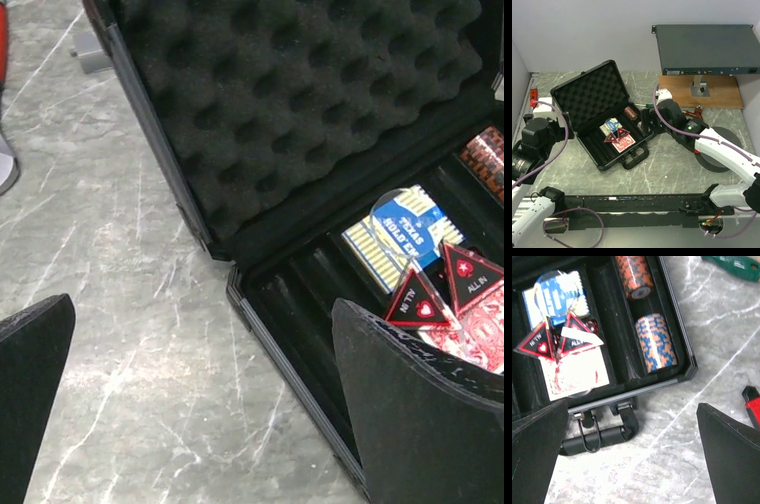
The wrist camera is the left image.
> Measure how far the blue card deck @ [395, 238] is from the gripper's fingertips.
0.293 m.
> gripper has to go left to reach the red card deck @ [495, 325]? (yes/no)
No.
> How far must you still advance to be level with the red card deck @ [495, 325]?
0.111 m.
